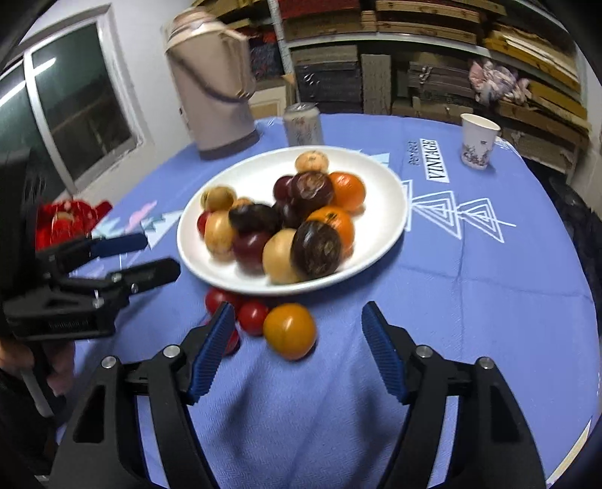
(1) Can you estimate how wide the dark fruit seen at (316, 252) actually is in centimeters? No need to be exact.
Solution: 4
(2) which one is more distant the orange round fruit seen at (350, 189) or the dark fruit seen at (316, 252)
Solution: orange round fruit
(3) Give me the depth of the beige thermos jug seen at (210, 58). Give it in centimeters. No need to be exact.
Solution: 32
(4) How far from the camera would you say the white plate seen at (381, 225) is in centimeters? No need to be exact.
Solution: 22
